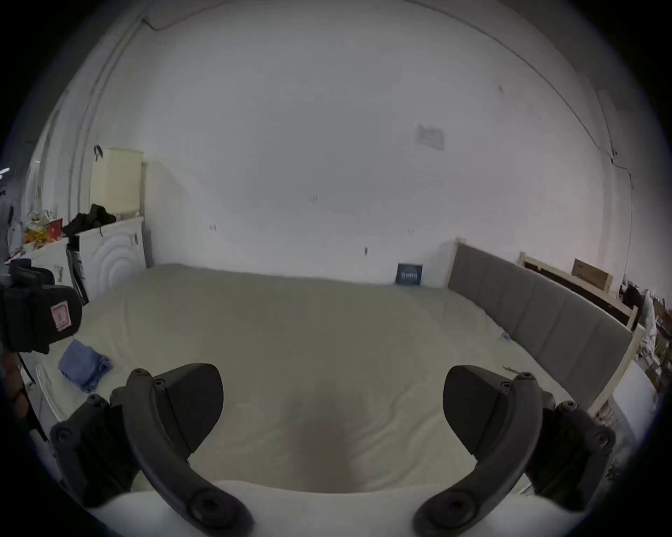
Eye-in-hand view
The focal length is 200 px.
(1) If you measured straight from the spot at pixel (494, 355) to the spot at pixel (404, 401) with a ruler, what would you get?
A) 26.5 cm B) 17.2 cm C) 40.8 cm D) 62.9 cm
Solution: C
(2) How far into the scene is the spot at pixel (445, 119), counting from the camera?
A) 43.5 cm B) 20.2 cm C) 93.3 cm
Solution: C
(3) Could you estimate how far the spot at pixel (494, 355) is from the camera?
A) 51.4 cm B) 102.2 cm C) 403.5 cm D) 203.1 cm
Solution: A
